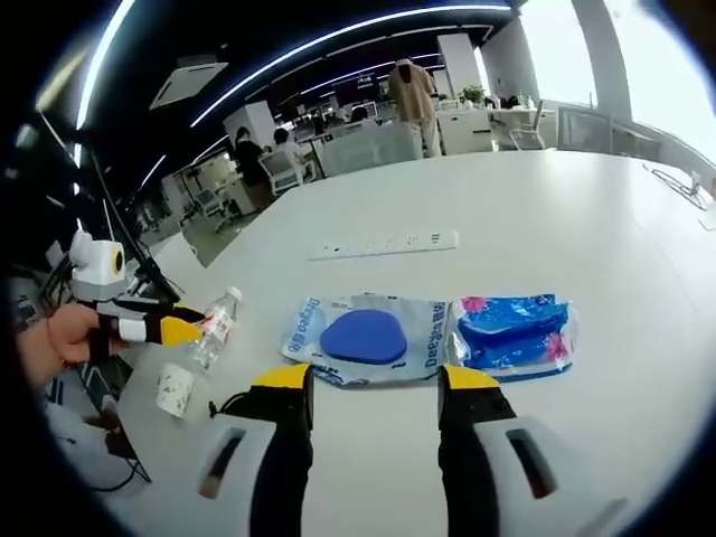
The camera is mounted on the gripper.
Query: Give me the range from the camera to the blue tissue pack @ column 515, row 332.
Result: 20.5 centimetres
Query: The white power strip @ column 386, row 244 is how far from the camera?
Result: 44.8 centimetres
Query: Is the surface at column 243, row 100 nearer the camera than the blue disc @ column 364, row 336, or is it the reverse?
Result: the blue disc @ column 364, row 336
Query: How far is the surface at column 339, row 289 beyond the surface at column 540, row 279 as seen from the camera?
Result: 11.2 centimetres
